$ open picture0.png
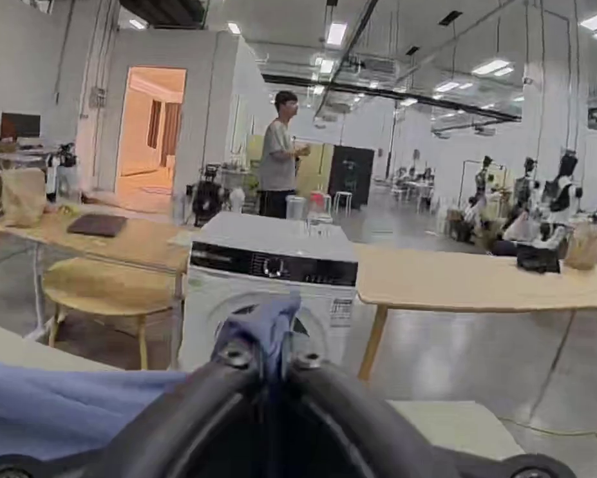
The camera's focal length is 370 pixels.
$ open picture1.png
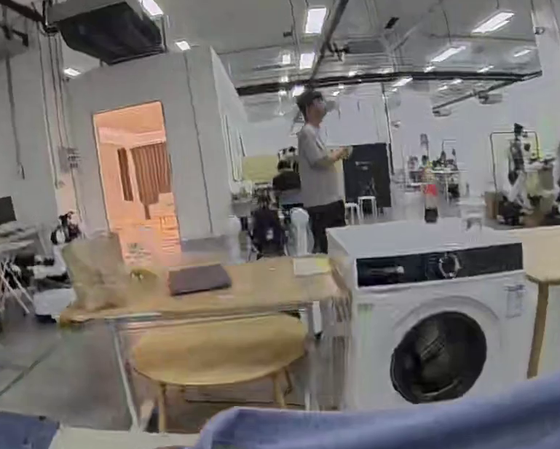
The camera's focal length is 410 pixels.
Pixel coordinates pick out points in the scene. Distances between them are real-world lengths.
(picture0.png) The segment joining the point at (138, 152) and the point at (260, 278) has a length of 5.71 meters.
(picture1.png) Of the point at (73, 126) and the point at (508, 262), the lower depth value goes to the point at (508, 262).
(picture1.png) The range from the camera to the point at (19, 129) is 4.96 meters.
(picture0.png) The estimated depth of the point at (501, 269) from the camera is 1.68 meters.
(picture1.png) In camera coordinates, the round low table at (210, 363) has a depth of 1.47 meters.
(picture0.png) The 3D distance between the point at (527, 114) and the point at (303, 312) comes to 6.04 meters.
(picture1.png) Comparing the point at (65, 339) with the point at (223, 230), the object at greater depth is the point at (223, 230).
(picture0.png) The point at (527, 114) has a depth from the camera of 5.25 meters.
